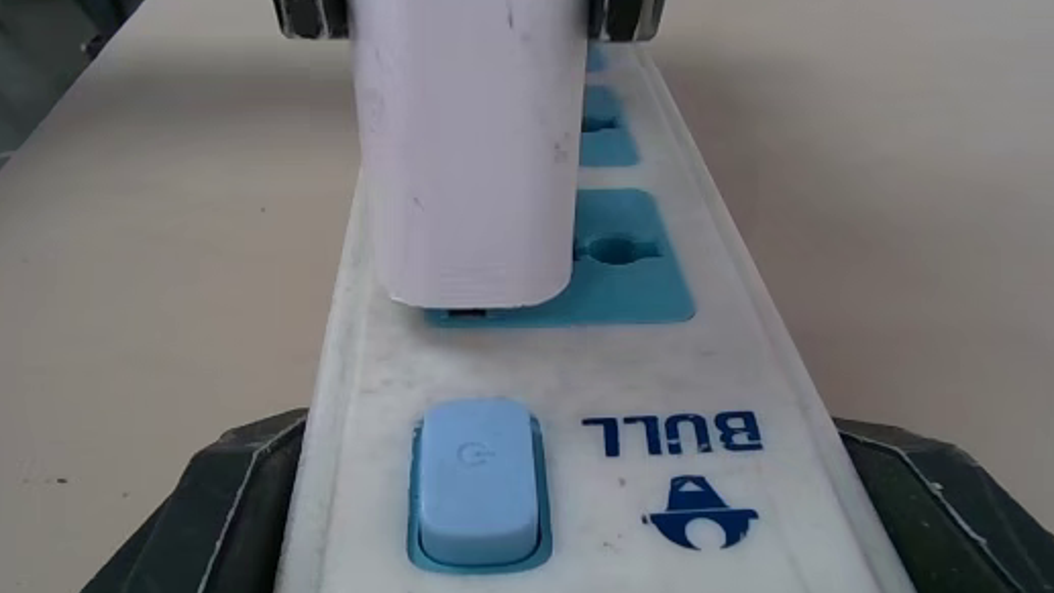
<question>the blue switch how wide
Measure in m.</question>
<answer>0.012</answer>
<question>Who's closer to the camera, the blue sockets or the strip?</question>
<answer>strip</answer>
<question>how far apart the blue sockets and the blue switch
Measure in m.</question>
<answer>0.046</answer>
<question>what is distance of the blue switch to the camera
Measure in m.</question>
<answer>0.070</answer>
